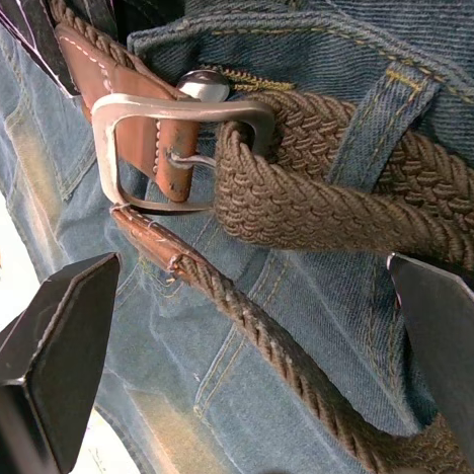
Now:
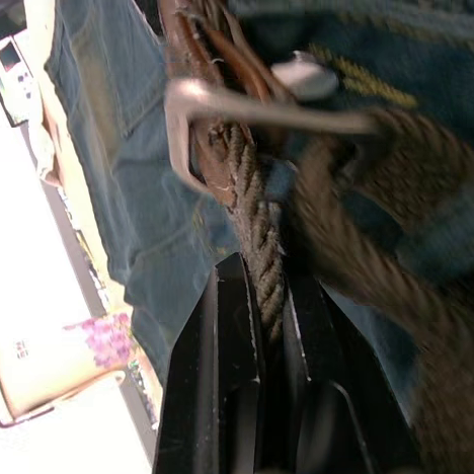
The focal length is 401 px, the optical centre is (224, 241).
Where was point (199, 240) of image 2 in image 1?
[148, 281]
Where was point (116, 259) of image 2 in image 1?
hidden
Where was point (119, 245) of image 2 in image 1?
hidden
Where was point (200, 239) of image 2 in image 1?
[149, 279]
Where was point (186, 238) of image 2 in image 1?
[136, 282]
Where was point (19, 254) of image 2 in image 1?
out of view
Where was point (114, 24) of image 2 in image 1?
[46, 100]
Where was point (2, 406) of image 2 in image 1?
out of view
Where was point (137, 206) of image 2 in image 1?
hidden
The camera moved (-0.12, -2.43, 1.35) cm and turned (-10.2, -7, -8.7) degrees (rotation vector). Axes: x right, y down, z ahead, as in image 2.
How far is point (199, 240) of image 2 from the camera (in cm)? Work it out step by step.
In image 1: (148, 281)
Lens distortion: small
Without the rotation = (148, 281) rotated by (10.2, 7, 8.7) degrees = (198, 201)
Disparity in y = 201 - 240 = -39 px
Pixels from centre = 201 - 241 = -40 px
Depth = (focal length · move down - pixels from centre · move ahead) / disparity = (401 · (-2.43) - (-40) · 1.35) / (-39) = (-974.43 - (-54)) / (-39) = -920.43 / (-39) = 23.6 cm
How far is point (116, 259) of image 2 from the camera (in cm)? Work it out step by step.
In image 1: hidden, so can't triangulate
Depth by eye ≈ 44.4 cm
